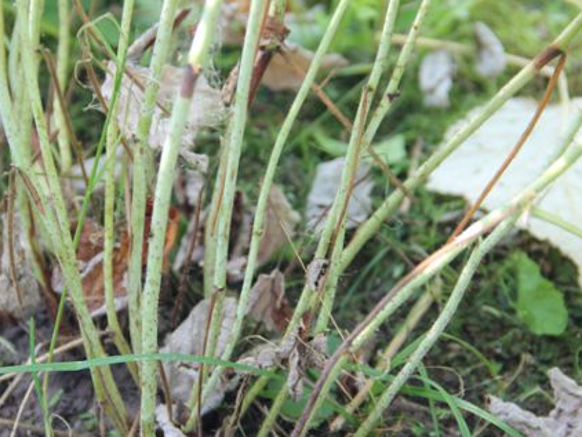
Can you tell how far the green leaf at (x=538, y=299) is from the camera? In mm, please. About 799 millimetres.
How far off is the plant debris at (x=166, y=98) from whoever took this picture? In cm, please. I'd estimate 69.5 centimetres.
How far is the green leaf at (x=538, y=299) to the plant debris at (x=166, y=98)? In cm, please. 26.3 centimetres or so.
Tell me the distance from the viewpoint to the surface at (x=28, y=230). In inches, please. Looks like 29.2 inches.
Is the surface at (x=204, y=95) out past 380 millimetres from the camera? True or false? True.
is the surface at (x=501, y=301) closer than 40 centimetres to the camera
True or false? False.
